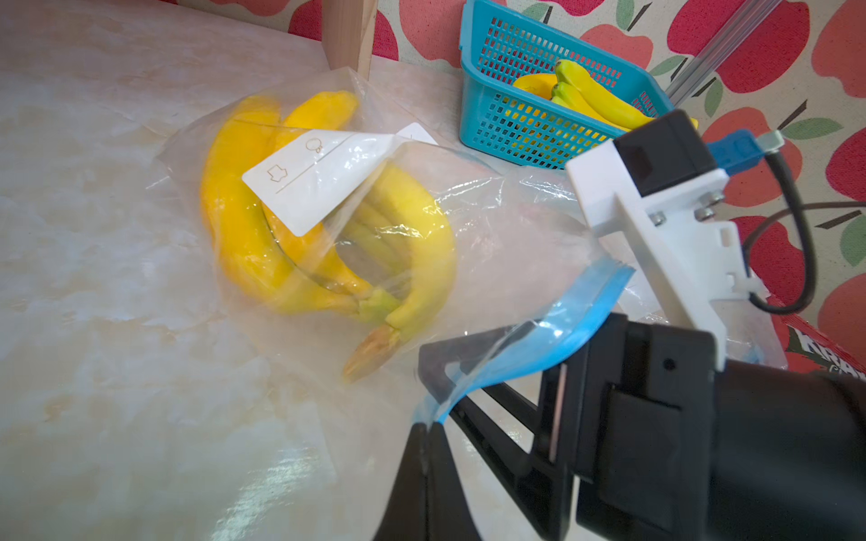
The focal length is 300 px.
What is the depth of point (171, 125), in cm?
31.4
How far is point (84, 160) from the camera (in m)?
0.267
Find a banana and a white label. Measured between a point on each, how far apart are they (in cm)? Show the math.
Banana: at (536, 83), depth ≈ 45.4 cm
White label: at (305, 179), depth ≈ 16.7 cm
Gap across the image ≈ 31.4 cm
Depth gap = 45.4 - 16.7 = 28.7 cm
Distance = √(gap across the image² + depth gap²) = √(31.4² + 28.7²) = 42.5 cm
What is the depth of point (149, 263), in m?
0.238
